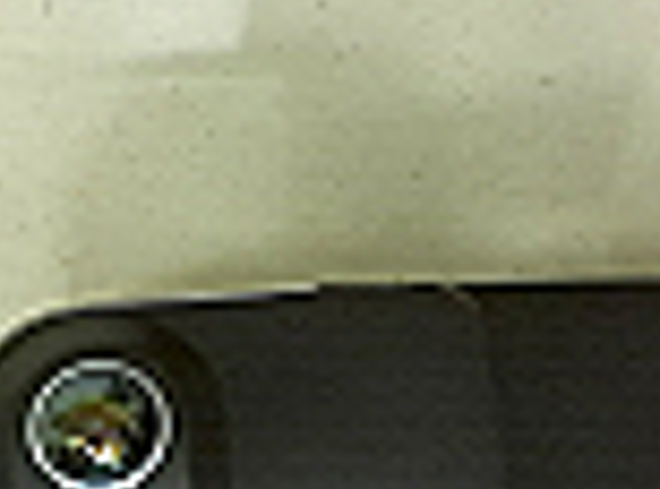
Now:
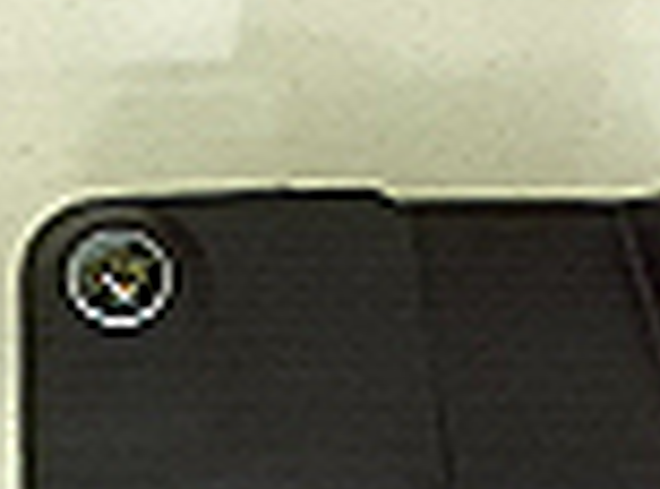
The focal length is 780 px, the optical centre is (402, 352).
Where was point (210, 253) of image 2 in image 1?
[217, 373]
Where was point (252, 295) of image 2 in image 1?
[275, 434]
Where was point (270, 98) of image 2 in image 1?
[286, 122]
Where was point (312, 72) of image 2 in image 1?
[337, 91]
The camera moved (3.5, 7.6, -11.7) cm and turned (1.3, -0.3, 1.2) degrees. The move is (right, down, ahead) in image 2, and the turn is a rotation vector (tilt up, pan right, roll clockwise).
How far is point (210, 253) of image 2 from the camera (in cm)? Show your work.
Same point in image 1: (217, 373)
Lens distortion: small
Corrected for the turn = (217, 373) rotated by (-1.3, 0.3, -1.2) degrees = (222, 395)
Shift in y = 395 - 253 = 142 px
Pixels from centre = 395 - 352 = 43 px
Depth = (focal length × move down - pixels from centre × move ahead) / shift = (780 × 7.6 - 43 × (-11.7)) / 142 = (5928 - (-503.1)) / 142 = 6431.1 / 142 = 45.3 cm
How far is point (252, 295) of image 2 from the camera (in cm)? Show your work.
Same point in image 1: (275, 434)
Lens distortion: small
Corrected for the turn = (275, 434) rotated by (-1.3, 0.3, -1.2) degrees = (281, 454)
Shift in y = 454 - 295 = 159 px
Pixels from centre = 454 - 352 = 102 px
Depth = (focal length × move down - pixels from centre × move ahead) / shift = (780 × 7.6 - 102 × (-11.7)) / 159 = (5928 - (-1193.4)) / 159 = 7121.4 / 159 = 44.8 cm
